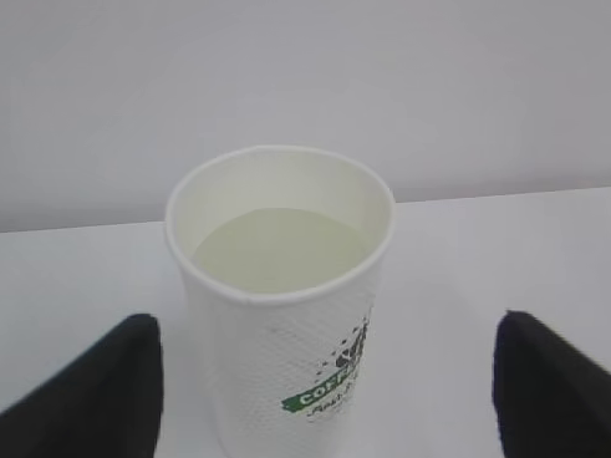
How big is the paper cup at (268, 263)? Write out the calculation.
Actual span ≈ 12.7 cm
Edge pixels: (224, 447), (297, 148)
Apparent span = sqrt((297 - 224)^2 + (447 - 148)^2) = 308 px
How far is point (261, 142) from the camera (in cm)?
39.8
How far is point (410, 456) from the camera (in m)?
0.259
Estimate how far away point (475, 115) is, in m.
0.414
